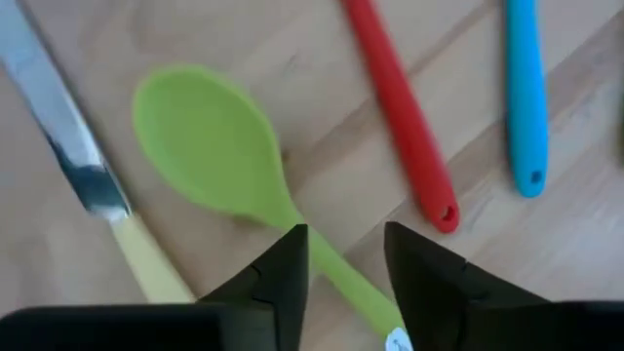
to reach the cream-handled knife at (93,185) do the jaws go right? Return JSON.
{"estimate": false}
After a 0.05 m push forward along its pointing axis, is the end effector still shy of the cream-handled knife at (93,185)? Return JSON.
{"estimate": false}
